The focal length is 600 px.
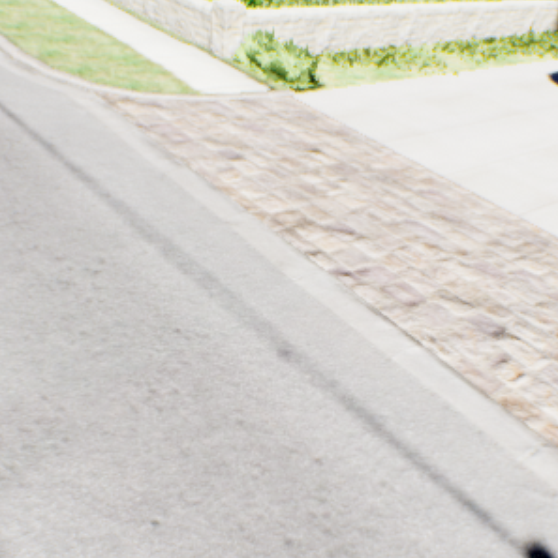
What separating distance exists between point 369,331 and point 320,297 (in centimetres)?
62

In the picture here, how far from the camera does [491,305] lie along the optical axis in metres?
5.99

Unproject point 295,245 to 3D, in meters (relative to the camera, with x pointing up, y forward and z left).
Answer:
(0.32, 6.57, -0.17)

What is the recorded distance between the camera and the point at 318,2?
17356 millimetres

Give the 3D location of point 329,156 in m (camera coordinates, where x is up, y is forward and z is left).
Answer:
(1.63, 8.68, -0.69)

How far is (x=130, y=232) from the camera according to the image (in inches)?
252

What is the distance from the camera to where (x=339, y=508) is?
3.80 meters

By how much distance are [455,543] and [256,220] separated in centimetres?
423

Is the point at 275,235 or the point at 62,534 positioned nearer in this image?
the point at 62,534

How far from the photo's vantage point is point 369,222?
23.4 feet

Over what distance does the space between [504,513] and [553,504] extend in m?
0.40

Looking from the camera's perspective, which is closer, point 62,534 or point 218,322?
point 62,534

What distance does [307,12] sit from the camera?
12.6 meters

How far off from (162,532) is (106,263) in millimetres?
3035

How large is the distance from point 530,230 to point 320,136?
3.37 m

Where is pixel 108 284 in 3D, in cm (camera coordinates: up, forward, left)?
(-8, 556, 158)

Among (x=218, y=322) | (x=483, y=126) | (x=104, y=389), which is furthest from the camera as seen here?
(x=483, y=126)

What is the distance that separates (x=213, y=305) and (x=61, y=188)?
2.70 metres

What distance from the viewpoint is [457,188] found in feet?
27.7

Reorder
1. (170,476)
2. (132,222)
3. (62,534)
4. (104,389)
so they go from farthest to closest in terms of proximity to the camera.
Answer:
(132,222) > (104,389) > (170,476) > (62,534)

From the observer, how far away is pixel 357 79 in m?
12.2

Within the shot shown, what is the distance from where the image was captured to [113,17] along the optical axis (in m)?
13.3
